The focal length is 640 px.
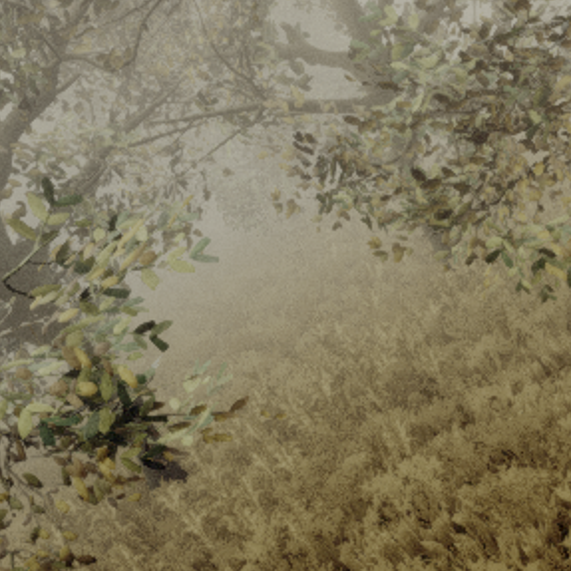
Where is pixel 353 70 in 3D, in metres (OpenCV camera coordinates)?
(1.08, -3.15, 9.76)

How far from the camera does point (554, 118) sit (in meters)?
5.29

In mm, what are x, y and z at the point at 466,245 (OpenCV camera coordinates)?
(2022, -414, 6858)

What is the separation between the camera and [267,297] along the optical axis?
15276 mm

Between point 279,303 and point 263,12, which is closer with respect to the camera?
point 263,12

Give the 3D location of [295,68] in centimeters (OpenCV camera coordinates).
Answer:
(24, -335, 1040)

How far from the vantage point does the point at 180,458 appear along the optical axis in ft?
29.6

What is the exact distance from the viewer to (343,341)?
33.3 feet

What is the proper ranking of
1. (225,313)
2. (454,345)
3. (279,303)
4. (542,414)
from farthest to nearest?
(225,313) → (279,303) → (454,345) → (542,414)

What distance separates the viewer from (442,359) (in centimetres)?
710

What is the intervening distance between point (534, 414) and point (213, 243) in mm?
33626

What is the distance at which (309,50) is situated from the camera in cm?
979

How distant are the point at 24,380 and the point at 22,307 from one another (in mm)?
4249

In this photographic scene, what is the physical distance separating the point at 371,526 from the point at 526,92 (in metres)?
3.89

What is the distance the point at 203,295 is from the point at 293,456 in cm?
1426

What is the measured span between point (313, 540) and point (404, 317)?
13.4ft

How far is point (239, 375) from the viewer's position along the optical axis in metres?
11.8

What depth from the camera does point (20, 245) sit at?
328 inches

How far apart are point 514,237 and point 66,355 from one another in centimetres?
397

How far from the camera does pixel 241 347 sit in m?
13.0

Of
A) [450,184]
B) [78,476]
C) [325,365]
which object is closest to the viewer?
[78,476]

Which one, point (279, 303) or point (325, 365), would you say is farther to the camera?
point (279, 303)

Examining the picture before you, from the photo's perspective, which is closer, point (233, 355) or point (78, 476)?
point (78, 476)
